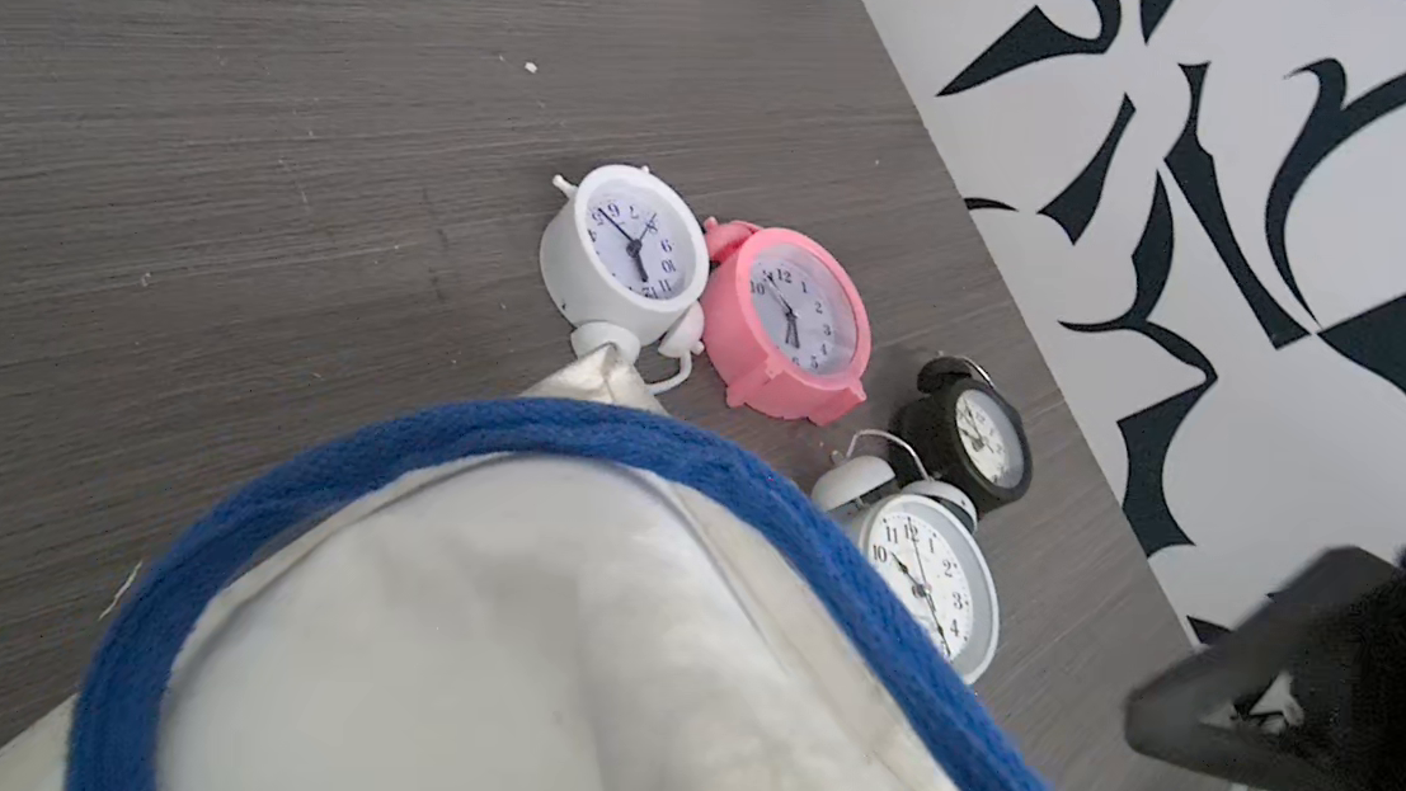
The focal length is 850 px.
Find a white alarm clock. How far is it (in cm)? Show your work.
Location: (622, 240)
Opposite edges: (540, 266), (705, 285)
Apparent span = sqrt((705 - 540)**2 + (285 - 266)**2) = 166 px
Physical span ~ 9.2 cm
Distance = focal length * physical span / apparent span = 850 * 9.2 / 166 = 47.1 cm
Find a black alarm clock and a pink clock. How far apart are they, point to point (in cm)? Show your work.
Black alarm clock: pixel (962, 425), depth ~ 56.4 cm
Pink clock: pixel (784, 309), depth ~ 52.6 cm
Difference in the image plane ~ 14.1 cm
Depth difference = 56.4 - 52.6 = 3.8 cm
Straight-line distance = sqrt(difference in the image plane**2 + depth difference**2) = sqrt(14.1**2 + 3.8**2) = 14.6 cm
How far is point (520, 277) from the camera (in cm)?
46.9
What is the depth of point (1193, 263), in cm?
68.3
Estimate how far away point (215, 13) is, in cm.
42.9
